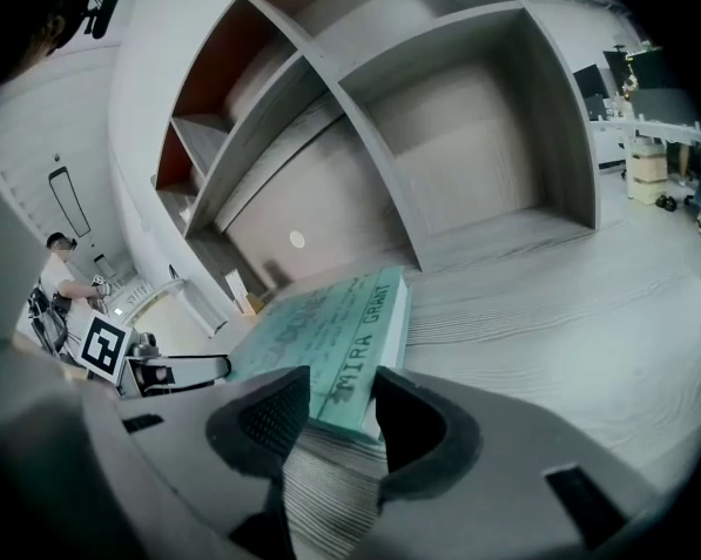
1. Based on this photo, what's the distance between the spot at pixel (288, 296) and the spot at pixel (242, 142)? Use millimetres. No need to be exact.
370 millimeters or so.
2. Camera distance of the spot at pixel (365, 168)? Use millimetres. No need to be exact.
Roughly 298 millimeters from the viewpoint.
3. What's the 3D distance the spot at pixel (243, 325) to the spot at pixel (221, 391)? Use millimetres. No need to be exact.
I get 465 millimeters.
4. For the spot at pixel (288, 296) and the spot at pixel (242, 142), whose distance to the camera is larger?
The spot at pixel (288, 296), it's more distant.
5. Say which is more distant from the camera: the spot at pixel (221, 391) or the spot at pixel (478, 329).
It's the spot at pixel (478, 329).
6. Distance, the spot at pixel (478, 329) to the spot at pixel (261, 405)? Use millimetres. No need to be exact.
Looks like 172 millimeters.
